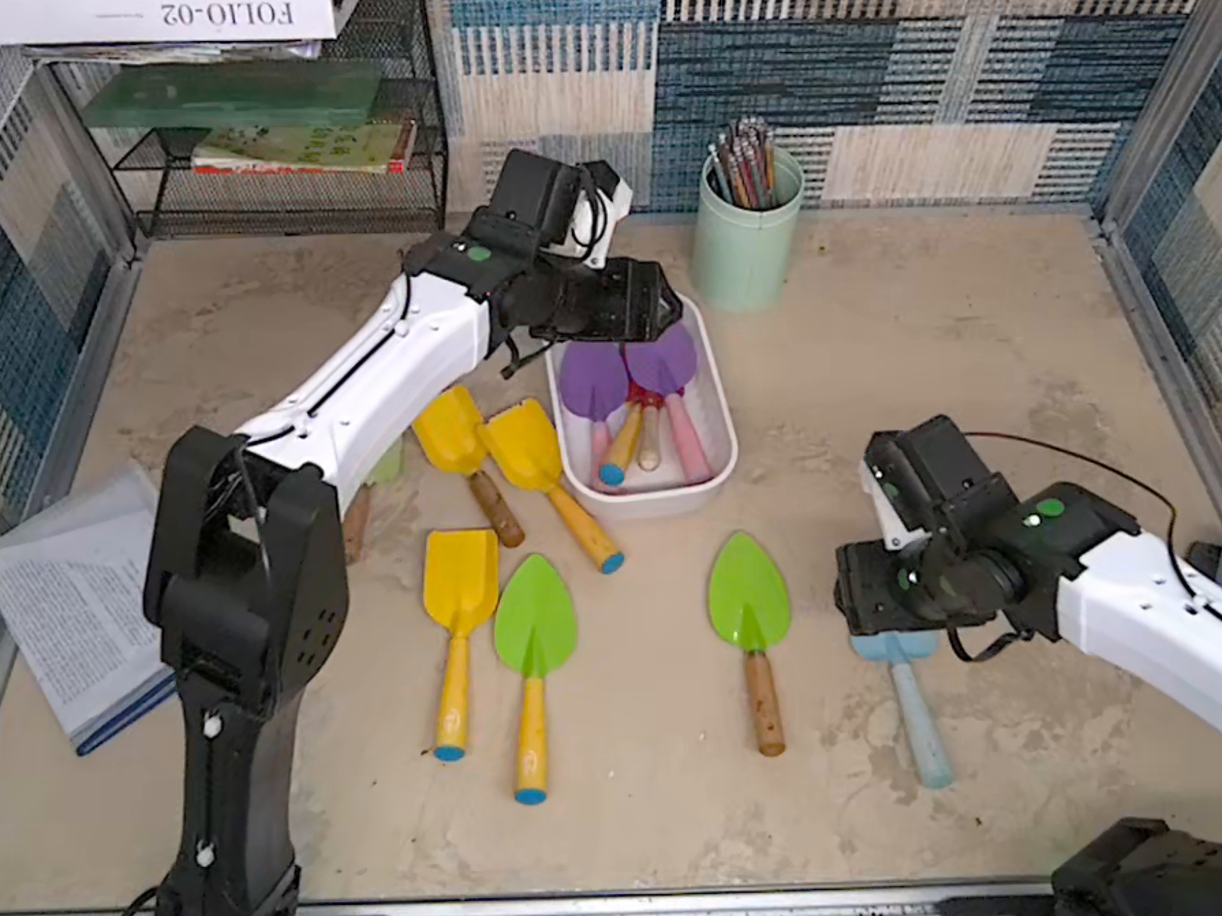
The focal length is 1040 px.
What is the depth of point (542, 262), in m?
0.774
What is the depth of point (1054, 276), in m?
1.171
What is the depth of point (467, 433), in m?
1.026
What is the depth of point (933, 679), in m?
0.888
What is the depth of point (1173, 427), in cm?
105.3
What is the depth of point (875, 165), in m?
1.233
